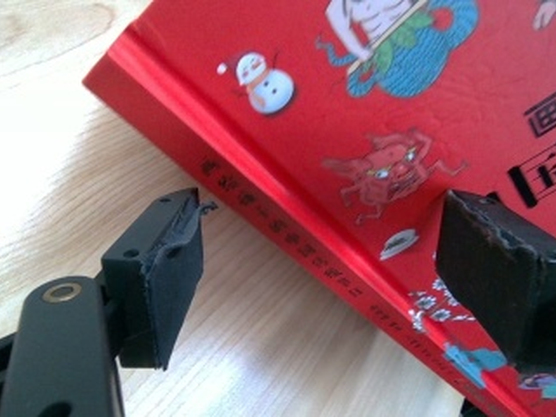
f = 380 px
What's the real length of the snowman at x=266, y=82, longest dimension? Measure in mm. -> 14 millimetres
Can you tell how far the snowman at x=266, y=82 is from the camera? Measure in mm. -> 85 millimetres
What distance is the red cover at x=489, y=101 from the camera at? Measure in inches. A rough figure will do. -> 3 inches
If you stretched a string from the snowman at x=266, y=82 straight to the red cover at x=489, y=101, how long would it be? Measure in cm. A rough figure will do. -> 5 centimetres
